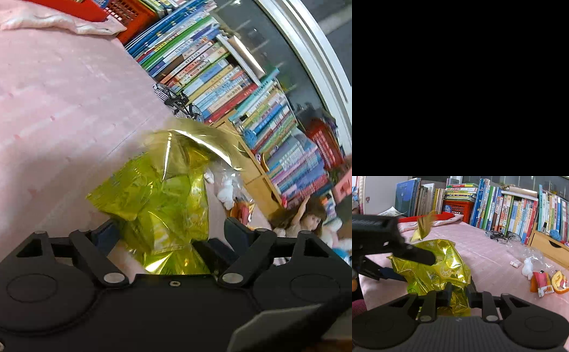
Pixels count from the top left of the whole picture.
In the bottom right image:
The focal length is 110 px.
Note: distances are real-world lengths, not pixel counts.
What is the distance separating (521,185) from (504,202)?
12.91 inches

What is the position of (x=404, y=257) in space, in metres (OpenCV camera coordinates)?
(-0.068, -0.007, 0.128)

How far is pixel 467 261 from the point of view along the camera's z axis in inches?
11.35

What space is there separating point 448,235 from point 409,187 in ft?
1.213

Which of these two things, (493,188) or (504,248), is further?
(493,188)

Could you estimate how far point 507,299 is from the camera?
0.257ft

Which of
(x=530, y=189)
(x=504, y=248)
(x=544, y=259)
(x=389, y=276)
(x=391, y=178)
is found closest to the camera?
(x=389, y=276)

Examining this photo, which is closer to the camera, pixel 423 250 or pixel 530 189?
pixel 423 250

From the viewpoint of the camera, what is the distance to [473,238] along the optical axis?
443mm

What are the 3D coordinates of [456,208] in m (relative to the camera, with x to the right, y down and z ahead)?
(-0.027, -0.354, 0.663)

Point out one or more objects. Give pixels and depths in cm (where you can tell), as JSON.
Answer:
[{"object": "crumpled yellow foil bag", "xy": [442, 268], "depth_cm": 15.6}, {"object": "blurred gold foil strip", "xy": [424, 225]}, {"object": "red snack wrapper", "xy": [543, 283], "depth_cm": 19.4}, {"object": "orange wrapper", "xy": [560, 283]}, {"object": "red basket", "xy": [459, 207], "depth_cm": 64.3}, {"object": "pink bed cover", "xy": [491, 255], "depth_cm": 33.3}]

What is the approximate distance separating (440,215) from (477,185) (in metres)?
0.293

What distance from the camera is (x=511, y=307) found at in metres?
0.066

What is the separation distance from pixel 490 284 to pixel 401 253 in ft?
0.572

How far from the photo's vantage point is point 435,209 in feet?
2.203

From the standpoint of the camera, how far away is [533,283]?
214mm

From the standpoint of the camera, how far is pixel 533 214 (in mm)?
411

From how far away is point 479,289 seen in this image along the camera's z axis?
20.9 cm
